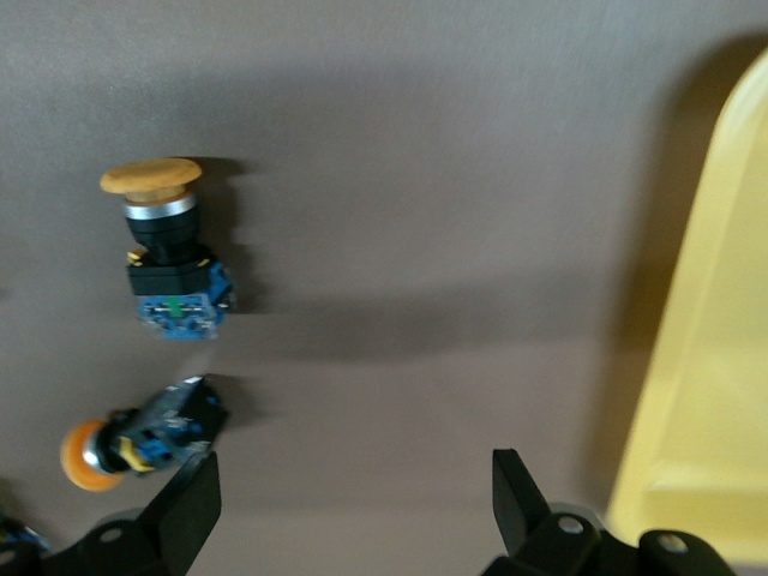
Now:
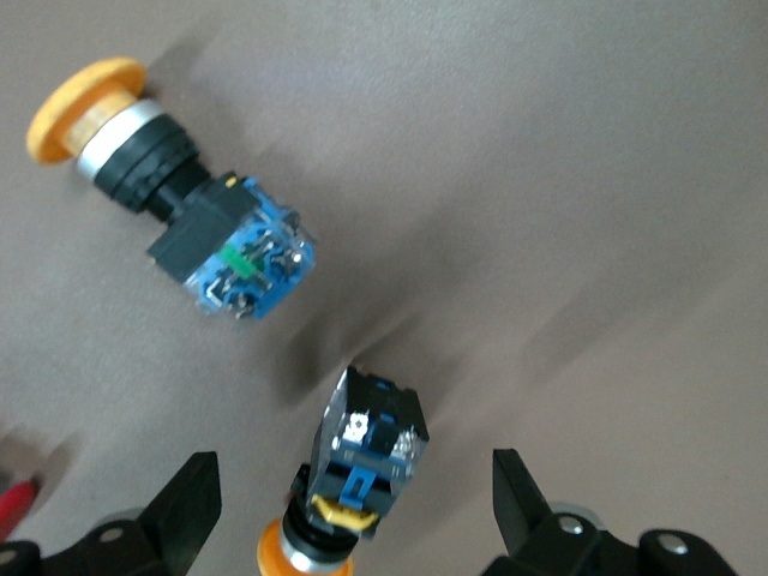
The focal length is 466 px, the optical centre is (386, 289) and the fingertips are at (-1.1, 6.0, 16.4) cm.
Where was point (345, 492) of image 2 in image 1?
[143, 446]
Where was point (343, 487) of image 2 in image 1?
[144, 444]
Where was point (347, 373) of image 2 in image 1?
[199, 380]
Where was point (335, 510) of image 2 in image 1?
[129, 452]
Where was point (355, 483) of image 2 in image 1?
[153, 446]
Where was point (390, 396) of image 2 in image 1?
[211, 411]
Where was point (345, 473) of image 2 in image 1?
[151, 438]
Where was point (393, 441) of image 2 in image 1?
[189, 442]
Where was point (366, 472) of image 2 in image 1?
[164, 446]
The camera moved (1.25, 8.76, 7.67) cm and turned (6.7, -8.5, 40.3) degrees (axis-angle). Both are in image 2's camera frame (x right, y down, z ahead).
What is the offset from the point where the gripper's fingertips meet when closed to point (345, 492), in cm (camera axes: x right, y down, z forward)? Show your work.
Same point in image 1: (143, 446)
Lens distortion: small
Corrected for the turn = (143, 446) rotated by (-6.7, 8.5, -40.3) degrees = (384, 599)
Disparity in y = 599 - 492 = 107 px
Pixels from centre = 599 - 289 = 310 px
Depth = (focal length * move down - pixels from centre * move ahead) / disparity = (466 * 8.76 - 310 * 7.67) / 107 = (4082.16 - 2377.7) / 107 = 1704.46 / 107 = 15.9 cm
Right of the camera = (x - centre x) * depth / focal length = (345 - 386) * 15.9 / 466 = -1.4 cm
Down from the camera = (y - centre y) * depth / focal length = (492 - 289) * 15.9 / 466 = 6.9 cm
Offset = (right, down, depth) - fingertips = (-1.4, 6.9, 15.9) - (-1.1, 6.0, 16.4) = (-0.3, 0.9, -0.5) cm
Between the fingers? yes
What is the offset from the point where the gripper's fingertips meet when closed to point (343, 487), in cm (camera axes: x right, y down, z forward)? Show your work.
Same point in image 1: (144, 444)
Lens distortion: small
Corrected for the turn = (144, 444) rotated by (-6.7, 8.5, -40.3) degrees = (384, 596)
Disparity in y = 596 - 487 = 109 px
Pixels from centre = 596 - 289 = 307 px
Depth = (focal length * move down - pixels from centre * move ahead) / disparity = (466 * 8.76 - 307 * 7.67) / 109 = (4082.16 - 2354.69) / 109 = 1727.47 / 109 = 15.8 cm
Right of the camera = (x - centre x) * depth / focal length = (343 - 386) * 15.8 / 466 = -1.5 cm
Down from the camera = (y - centre y) * depth / focal length = (487 - 289) * 15.8 / 466 = 6.7 cm
Offset = (right, down, depth) - fingertips = (-1.5, 6.7, 15.8) - (-1.1, 6.0, 16.4) = (-0.4, 0.7, -0.6) cm
Between the fingers? yes
